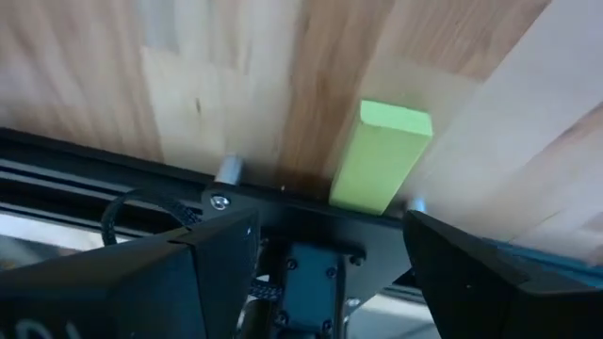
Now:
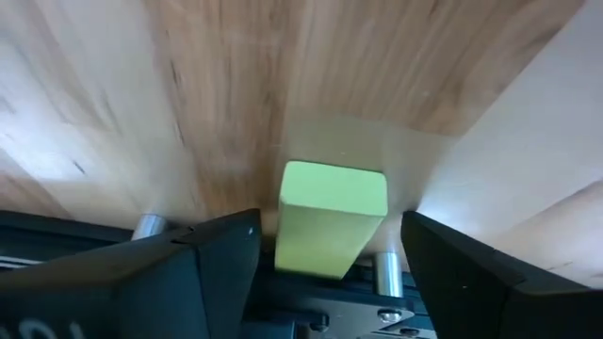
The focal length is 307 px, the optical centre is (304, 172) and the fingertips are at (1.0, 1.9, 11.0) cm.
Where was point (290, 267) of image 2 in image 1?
[344, 199]
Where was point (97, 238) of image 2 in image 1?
[185, 179]
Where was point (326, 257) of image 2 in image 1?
[373, 189]
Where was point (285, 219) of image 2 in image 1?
[354, 143]
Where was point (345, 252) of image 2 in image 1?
[388, 184]
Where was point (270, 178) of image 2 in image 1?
[344, 116]
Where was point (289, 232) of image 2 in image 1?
[353, 158]
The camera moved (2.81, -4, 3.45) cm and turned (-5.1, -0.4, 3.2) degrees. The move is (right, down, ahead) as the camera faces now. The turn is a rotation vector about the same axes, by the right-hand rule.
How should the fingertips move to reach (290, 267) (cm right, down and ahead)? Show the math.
Same point in image 1: (344, 199)
Lens distortion: small
Corrected for the turn = (344, 199) rotated by (5.1, 0.4, -3.2) degrees = (347, 169)
Disparity in y = 169 - 267 = -98 px
Pixels from centre = 169 - 172 = -3 px
Depth = (focal length * move down - pixels from centre * move ahead) / disparity = (307 * (-4) - (-3) * 3.45) / (-98) = (-1228 - (-10.35)) / (-98) = -1217.65 / (-98) = 12.4 cm
Right of the camera = (x - centre x) * depth / focal length = (290 - 304) * 12.4 / 307 = -0.6 cm
Down from the camera = (y - centre y) * depth / focal length = (267 - 172) * 12.4 / 307 = 3.8 cm
From the fingertips = (right, down, depth) - fingertips = (-0.6, 3.8, 12.4) - (1.0, 1.9, 11.0) = (-1.6, 1.9, 1.4) cm
If I closed now, would that point be between the fingertips? no
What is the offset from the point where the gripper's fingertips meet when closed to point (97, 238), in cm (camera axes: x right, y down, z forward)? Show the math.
Same point in image 1: (185, 179)
Lens distortion: small
Corrected for the turn = (185, 179) rotated by (5.1, 0.4, -3.2) degrees = (187, 158)
Disparity in x = 187 - 97 = 90 px
Pixels from centre = 187 - 304 = -117 px
Depth = (focal length * move right - pixels from centre * move ahead) / disparity = (307 * 2.81 - (-117) * 3.45) / 90 = (862.67 - (-403.65)) / 90 = 1266.32 / 90 = 14.1 cm
Right of the camera ~ -9.7 cm
Down from the camera ~ 3.1 cm
From the fingertips = (right, down, depth) - fingertips = (-9.7, 3.1, 14.1) - (1.0, 1.9, 11.0) = (-10.7, 1.2, 3.1) cm
If I closed now, would that point be between the fingertips? no
